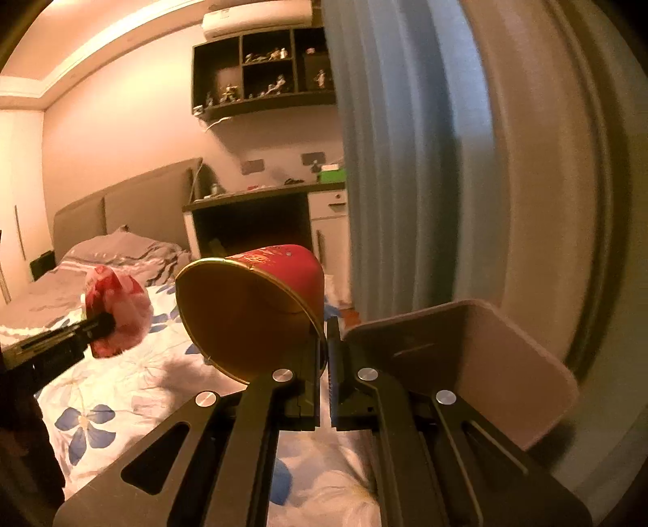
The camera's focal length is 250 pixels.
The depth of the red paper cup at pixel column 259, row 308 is 159 mm.
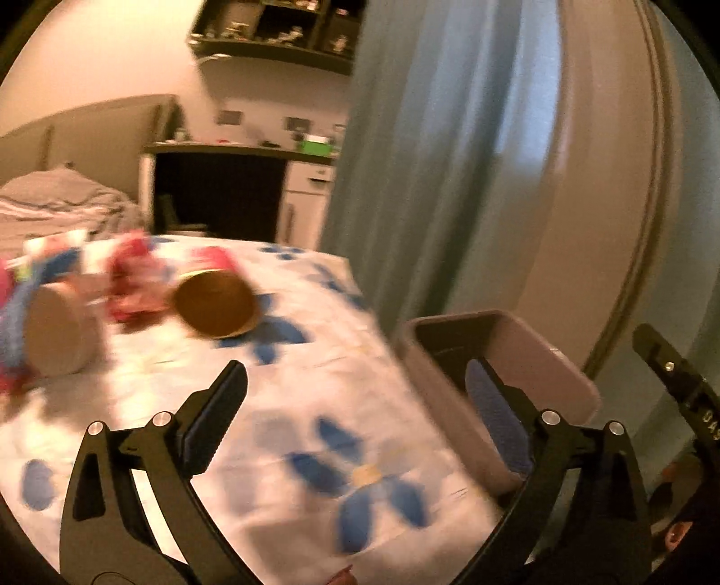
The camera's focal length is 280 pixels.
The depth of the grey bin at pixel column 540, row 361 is 332 mm.
